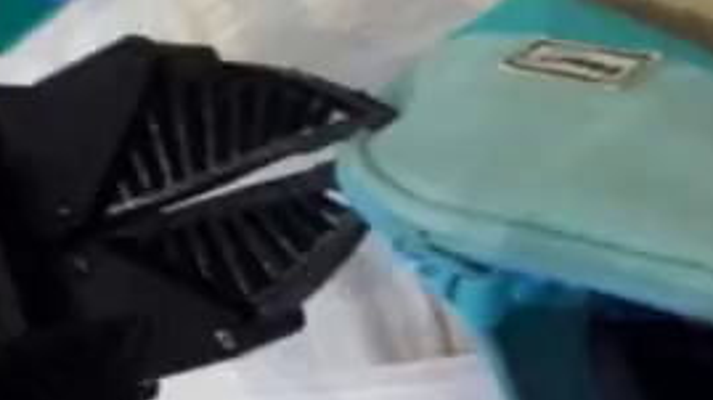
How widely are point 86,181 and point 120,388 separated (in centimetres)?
9.6

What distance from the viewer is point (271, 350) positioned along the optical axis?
0.420 meters

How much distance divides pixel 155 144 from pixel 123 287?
38 mm

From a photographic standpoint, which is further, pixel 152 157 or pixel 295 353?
pixel 295 353

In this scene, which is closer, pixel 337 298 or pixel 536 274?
pixel 536 274

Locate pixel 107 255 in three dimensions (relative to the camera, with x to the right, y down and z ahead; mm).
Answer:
(-65, 15, 253)

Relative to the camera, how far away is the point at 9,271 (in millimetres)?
255

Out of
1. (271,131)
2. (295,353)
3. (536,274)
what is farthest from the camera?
(295,353)

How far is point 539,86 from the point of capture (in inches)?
9.03

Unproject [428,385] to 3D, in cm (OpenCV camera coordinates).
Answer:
(2.7, 6.9, 35.7)

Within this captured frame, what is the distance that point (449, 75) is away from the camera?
0.247 meters

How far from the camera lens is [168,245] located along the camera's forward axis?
0.254 m

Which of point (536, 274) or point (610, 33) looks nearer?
point (536, 274)

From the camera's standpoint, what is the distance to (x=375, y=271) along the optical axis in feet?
1.196

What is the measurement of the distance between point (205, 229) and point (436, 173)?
7.1cm

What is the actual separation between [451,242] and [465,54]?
0.233ft

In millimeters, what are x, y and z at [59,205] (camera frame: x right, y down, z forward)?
(-78, 2, 255)

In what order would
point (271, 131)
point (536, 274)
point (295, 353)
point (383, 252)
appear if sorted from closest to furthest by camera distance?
point (536, 274) < point (271, 131) < point (383, 252) < point (295, 353)

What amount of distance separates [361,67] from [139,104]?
0.389 ft

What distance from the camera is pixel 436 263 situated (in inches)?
8.20

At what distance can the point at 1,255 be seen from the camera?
10.02 inches

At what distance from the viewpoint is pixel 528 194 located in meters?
0.203

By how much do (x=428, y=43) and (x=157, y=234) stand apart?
120mm
